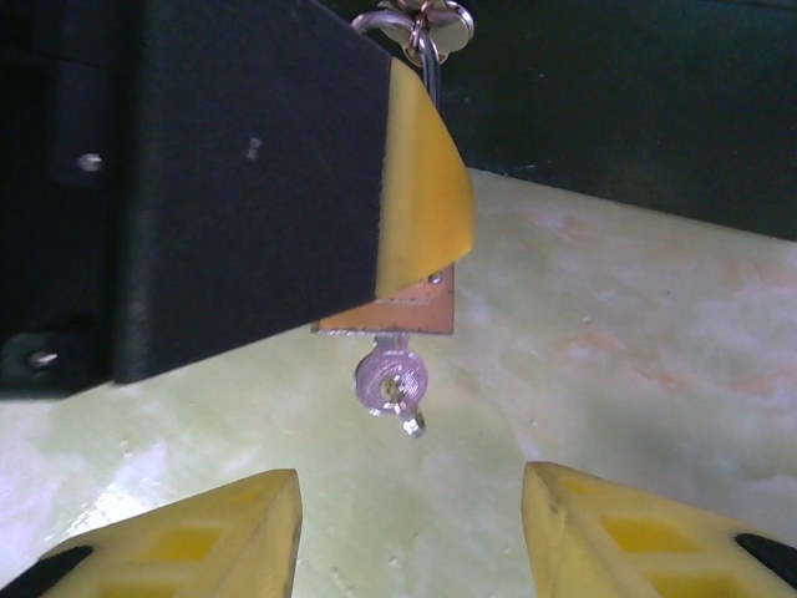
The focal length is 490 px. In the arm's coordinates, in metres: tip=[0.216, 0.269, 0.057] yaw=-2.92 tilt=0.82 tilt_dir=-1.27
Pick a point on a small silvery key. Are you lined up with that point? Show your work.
Small silvery key: at (391, 379)
Going straight down, the gripper lands at: (425, 491)
Error right in the picture ≈ -0.005 m
Error up in the picture ≈ 0.024 m
Picture right, in the arm's axes = (cos(yaw), sin(yaw)) = (cos(-2.92), sin(-2.92)) = (-0.976, -0.220)
Picture up, in the arm's axes = (-sin(yaw), cos(yaw)) = (0.220, -0.976)
Move = error right × picture right + error up × picture up = -0.005 × (-0.976, -0.220) + 0.024 × (0.220, -0.976) = (0.010, -0.022) m
New position = tip + move = (0.216, 0.269) + (0.010, -0.022) = (0.226, 0.247) m
Distance to move = √(0.010² + (-0.022)²) = 0.024 m
Lined up (within 0.02 m)? 0.024 ≥ 0.02, so no
